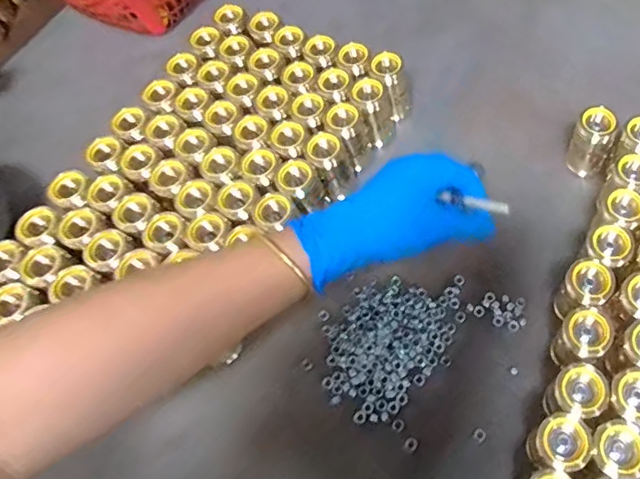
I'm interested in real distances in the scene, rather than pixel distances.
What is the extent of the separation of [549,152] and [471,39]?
15.1 centimetres

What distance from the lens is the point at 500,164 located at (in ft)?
1.44

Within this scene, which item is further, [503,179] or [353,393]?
[503,179]

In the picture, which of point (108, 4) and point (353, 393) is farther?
point (108, 4)

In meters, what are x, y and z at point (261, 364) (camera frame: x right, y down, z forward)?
(-0.037, 0.091, 0.418)

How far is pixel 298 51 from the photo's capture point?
47.7cm

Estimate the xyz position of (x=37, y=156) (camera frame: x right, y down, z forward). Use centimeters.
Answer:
(-26.2, -8.4, 58.1)

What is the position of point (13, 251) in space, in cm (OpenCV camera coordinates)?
(-21.3, 0.6, 44.6)

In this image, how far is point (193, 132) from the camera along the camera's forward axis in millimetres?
452

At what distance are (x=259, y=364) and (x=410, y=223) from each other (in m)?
0.16

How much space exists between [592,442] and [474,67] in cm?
34.9

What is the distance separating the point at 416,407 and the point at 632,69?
1.188 feet

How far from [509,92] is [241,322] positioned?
0.32 meters

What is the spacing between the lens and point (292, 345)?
0.42 meters

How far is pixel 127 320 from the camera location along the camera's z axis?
1.004 feet

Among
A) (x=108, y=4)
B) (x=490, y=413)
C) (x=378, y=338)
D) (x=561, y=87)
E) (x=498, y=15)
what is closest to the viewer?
(x=490, y=413)

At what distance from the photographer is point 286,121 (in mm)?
441

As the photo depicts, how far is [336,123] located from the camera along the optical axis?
0.43 m

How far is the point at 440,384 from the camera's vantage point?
0.38 metres

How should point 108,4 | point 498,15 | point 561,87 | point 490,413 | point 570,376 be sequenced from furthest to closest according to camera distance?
point 108,4 > point 498,15 > point 561,87 > point 490,413 > point 570,376

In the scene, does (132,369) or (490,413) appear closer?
(132,369)

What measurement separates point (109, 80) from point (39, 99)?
67 mm

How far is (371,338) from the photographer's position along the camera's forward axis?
0.40 m
